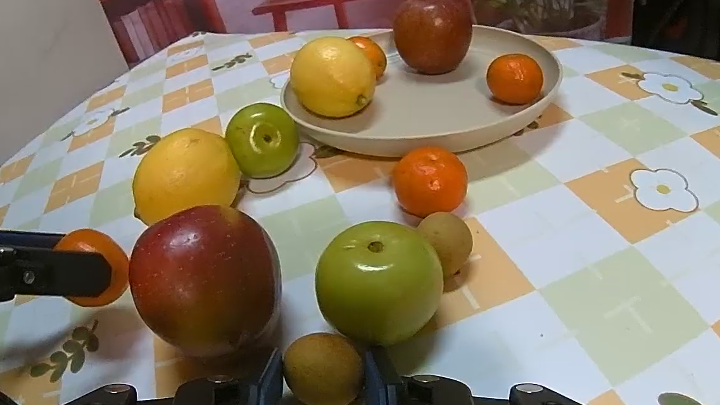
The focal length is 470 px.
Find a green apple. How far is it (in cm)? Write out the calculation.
Position in the image: (378, 282)
Edges: (334, 327), (423, 238)
Size in pixels = sqrt((423 - 334)**2 + (327 - 238)**2) = 126 px
True size ~ 4.5 cm
Depth = focal length * true size / size in pixels = 470 * 4.5 / 126 = 16.8 cm
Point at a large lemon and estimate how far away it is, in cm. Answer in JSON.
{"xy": [332, 77], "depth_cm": 28.7}
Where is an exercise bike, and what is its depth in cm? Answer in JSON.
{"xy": [670, 2], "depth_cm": 84.4}
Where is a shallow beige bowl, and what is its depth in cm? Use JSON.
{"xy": [448, 111], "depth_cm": 29.5}
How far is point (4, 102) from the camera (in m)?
1.074
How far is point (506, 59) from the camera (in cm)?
27.2
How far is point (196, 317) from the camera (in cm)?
14.1
